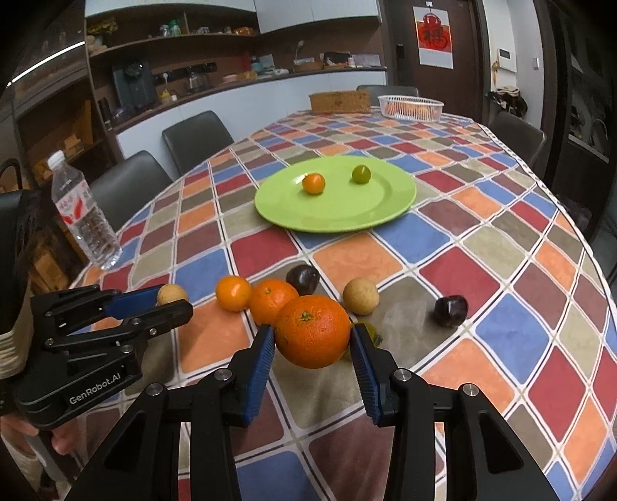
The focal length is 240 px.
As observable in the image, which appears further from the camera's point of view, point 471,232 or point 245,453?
point 471,232

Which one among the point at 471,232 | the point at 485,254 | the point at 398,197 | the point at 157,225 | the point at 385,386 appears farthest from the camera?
the point at 157,225

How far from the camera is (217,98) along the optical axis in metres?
1.066

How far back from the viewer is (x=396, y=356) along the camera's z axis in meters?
0.154

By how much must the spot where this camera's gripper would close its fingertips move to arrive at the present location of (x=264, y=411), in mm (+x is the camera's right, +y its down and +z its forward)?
(-34, 63, 8)

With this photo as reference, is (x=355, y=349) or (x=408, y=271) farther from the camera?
(x=408, y=271)

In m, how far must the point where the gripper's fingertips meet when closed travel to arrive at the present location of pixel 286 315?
0.024

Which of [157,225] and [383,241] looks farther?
[157,225]

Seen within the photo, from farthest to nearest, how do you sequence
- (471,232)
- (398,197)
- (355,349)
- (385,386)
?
(398,197)
(471,232)
(355,349)
(385,386)

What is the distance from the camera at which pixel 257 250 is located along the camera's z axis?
25.9 cm

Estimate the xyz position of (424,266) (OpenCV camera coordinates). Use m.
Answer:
(0.107, 0.001, 0.209)

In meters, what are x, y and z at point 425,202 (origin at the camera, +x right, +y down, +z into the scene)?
(0.150, -0.083, 0.284)

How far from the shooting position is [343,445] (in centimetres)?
11.5

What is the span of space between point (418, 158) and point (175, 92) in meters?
1.675

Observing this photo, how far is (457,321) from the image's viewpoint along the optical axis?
0.491ft

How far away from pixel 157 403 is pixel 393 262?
0.211m

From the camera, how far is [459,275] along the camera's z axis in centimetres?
19.4

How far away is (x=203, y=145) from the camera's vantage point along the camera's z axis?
3.197ft

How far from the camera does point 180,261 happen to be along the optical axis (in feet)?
0.878

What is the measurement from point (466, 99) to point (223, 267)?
255.9 centimetres

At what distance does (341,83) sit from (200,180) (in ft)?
5.663

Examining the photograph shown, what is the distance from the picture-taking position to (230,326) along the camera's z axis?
0.192 metres

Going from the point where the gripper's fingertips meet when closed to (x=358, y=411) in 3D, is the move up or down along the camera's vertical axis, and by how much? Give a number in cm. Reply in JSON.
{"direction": "down", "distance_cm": 5.7}

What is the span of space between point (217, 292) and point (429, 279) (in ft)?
0.618

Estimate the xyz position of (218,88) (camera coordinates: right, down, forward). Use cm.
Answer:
(-56.1, -105.3, 104.5)

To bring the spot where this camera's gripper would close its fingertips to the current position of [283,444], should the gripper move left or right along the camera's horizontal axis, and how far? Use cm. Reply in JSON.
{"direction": "left", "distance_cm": 1.9}

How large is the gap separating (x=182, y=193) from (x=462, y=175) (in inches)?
21.84
